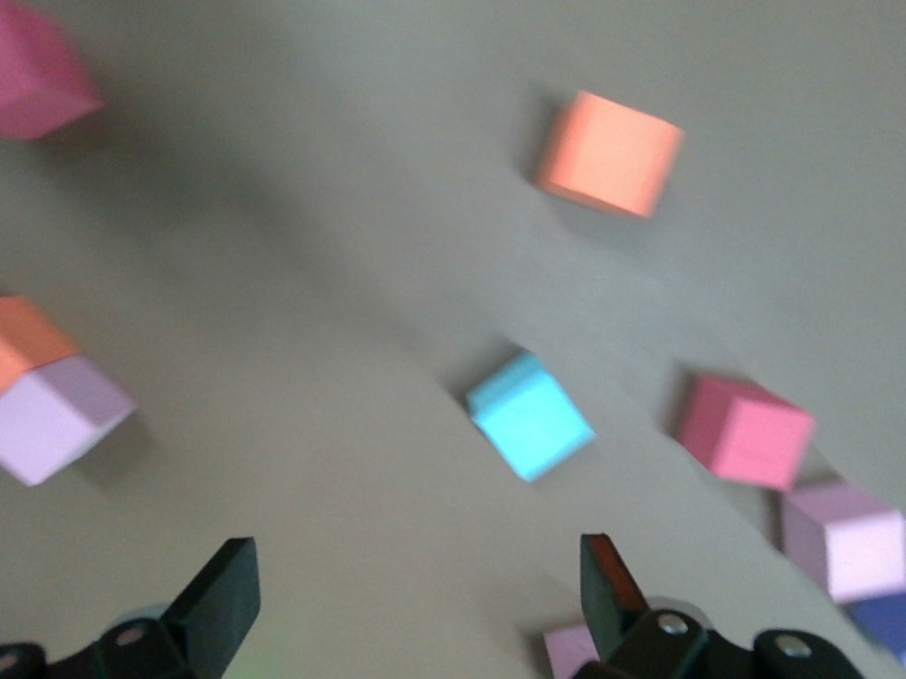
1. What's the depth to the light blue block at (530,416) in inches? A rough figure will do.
15
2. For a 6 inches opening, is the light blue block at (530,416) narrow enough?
yes
